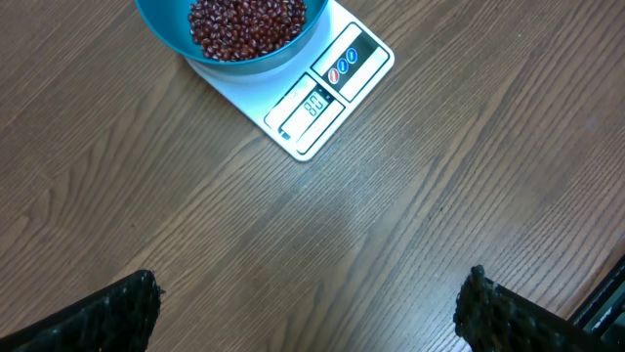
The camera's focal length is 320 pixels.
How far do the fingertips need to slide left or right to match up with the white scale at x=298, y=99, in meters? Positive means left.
+0.016
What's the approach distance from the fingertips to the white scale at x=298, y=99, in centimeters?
25.4
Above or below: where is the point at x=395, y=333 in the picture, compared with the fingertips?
below
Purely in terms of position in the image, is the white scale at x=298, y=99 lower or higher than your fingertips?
higher
